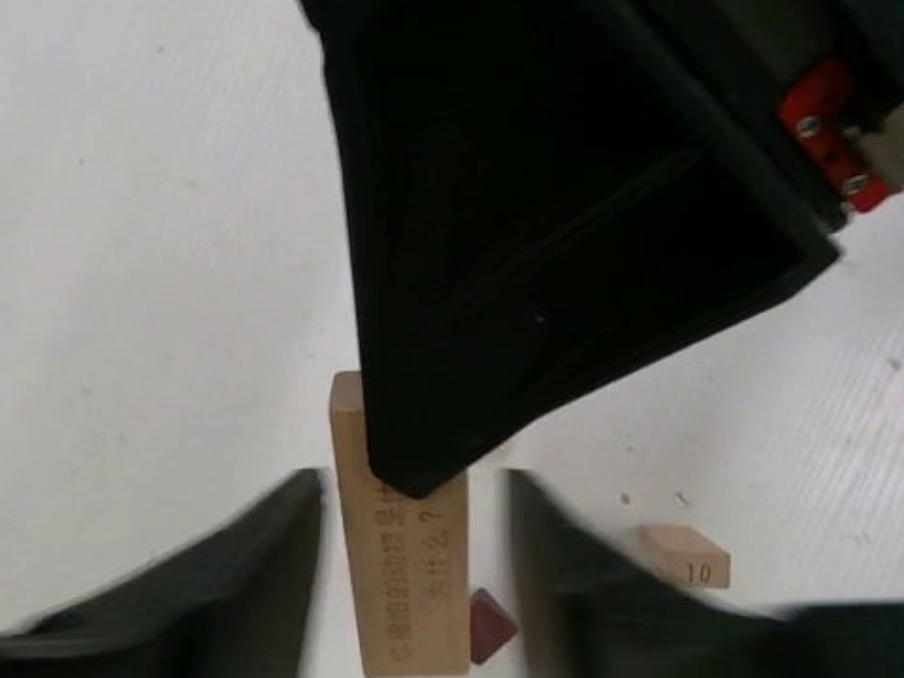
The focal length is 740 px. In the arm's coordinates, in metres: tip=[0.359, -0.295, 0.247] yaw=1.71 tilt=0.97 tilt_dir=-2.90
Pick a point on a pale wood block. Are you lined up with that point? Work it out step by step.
Pale wood block: pixel (405, 543)
Where the gripper would land if lowered straight down: (409, 484)
Offset right in the picture: about -0.002 m
Offset up in the picture: about -0.013 m
Picture right, in the arm's axes = (cos(yaw), sin(yaw)) = (cos(1.71), sin(1.71)) = (-0.139, 0.990)
Picture up, in the arm's axes = (-sin(yaw), cos(yaw)) = (-0.990, -0.139)
Move = offset right * picture right + offset up * picture up = -0.002 * (-0.139, 0.990) + (-0.013) * (-0.990, -0.139) = (0.013, 0.000) m
Goal = tip + move = (0.359, -0.295) + (0.013, 0.000) = (0.372, -0.295) m
Length of the move = sqrt(0.013^2 + 0.000^2) = 0.013 m
Lined up (within 0.02 m)? 0.013 < 0.02, so yes
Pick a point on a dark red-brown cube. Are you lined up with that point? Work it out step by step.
Dark red-brown cube: pixel (494, 628)
Where the gripper would land if lowered straight down: (409, 484)
Offset right in the picture: about 0.001 m
Offset up in the picture: about -0.078 m
Picture right, in the arm's axes = (cos(yaw), sin(yaw)) = (cos(1.71), sin(1.71)) = (-0.139, 0.990)
Picture up, in the arm's axes = (-sin(yaw), cos(yaw)) = (-0.990, -0.139)
Move = offset right * picture right + offset up * picture up = 0.001 * (-0.139, 0.990) + (-0.078) * (-0.990, -0.139) = (0.077, 0.012) m
Goal = tip + move = (0.359, -0.295) + (0.077, 0.012) = (0.436, -0.283) m
Length of the move = sqrt(0.077^2 + 0.012^2) = 0.078 m
Lined up (within 0.02 m)? 0.078 >= 0.02, so no
